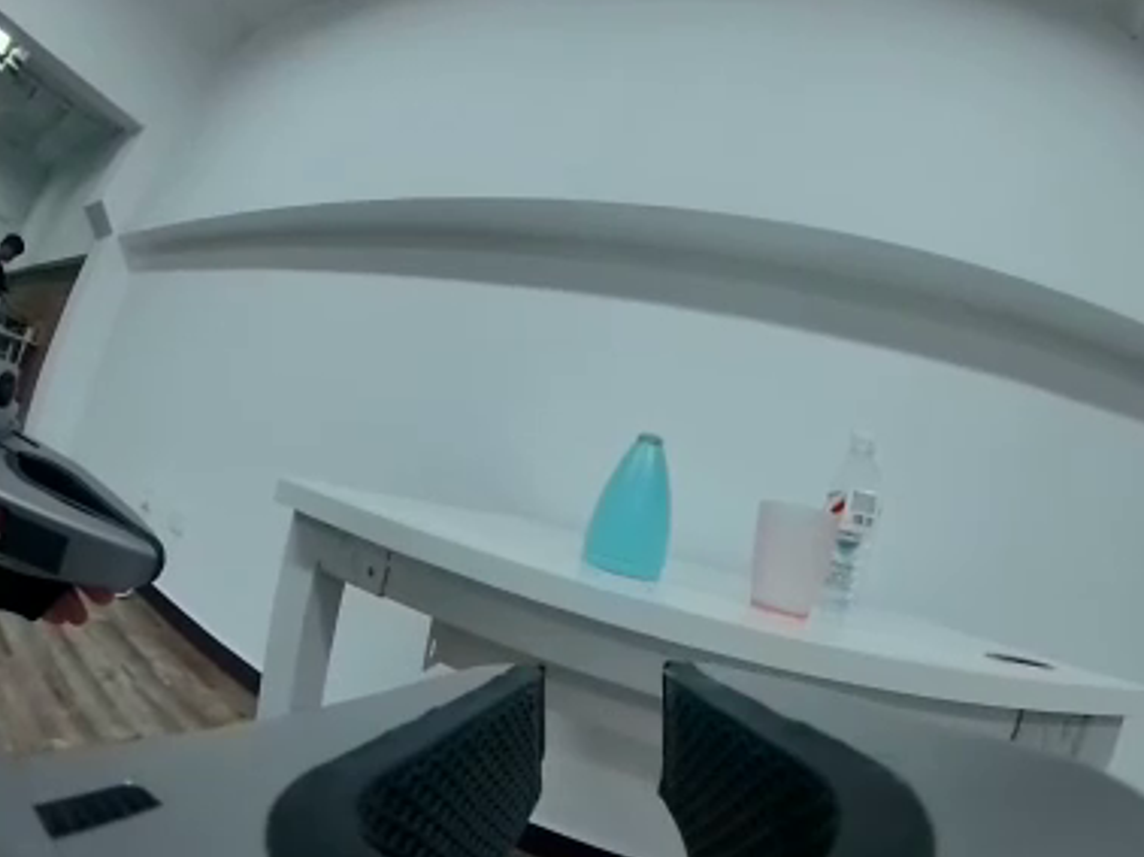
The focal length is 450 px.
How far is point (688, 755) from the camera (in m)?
0.09
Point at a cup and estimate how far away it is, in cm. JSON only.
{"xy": [788, 561], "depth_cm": 38.7}
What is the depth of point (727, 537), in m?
0.93
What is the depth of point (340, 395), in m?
1.25
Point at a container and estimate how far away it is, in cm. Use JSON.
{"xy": [634, 510], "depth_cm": 42.8}
